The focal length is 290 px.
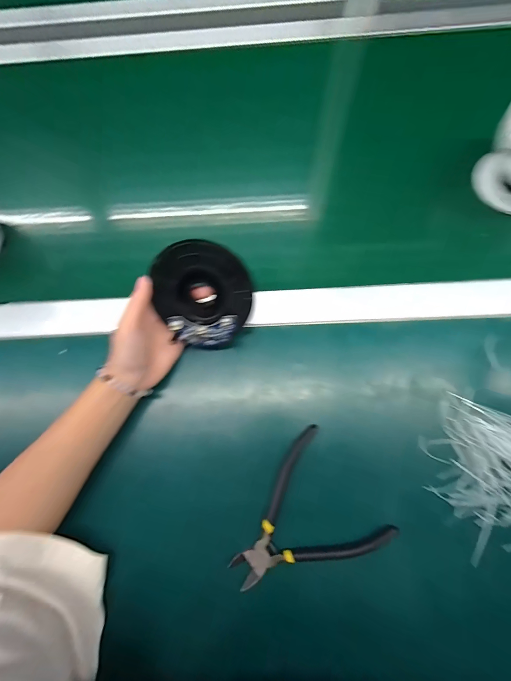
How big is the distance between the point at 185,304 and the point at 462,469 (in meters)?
0.316

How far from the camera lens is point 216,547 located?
12.05 inches

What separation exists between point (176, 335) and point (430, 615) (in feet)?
1.131

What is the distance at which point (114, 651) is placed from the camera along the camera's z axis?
0.250 metres

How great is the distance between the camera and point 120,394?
270 millimetres

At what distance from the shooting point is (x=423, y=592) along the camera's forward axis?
0.867ft

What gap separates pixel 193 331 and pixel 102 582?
24.2 cm

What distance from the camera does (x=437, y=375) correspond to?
0.304 metres

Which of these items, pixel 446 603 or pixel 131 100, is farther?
pixel 131 100

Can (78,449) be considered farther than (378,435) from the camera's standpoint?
No

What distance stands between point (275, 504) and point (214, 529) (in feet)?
0.279

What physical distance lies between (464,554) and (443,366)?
174mm

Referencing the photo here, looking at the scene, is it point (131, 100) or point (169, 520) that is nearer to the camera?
point (169, 520)

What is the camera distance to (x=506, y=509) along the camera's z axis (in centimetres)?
27.3

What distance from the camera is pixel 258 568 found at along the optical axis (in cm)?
26.2

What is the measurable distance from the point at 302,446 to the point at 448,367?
0.175m

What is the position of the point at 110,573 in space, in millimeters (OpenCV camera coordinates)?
(-134, 216, 268)

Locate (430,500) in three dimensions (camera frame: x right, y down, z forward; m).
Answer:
(0.169, 0.154, 0.279)

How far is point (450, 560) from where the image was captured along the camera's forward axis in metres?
0.267

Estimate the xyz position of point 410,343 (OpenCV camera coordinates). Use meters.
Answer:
(0.168, 0.004, 0.313)

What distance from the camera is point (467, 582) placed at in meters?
0.263
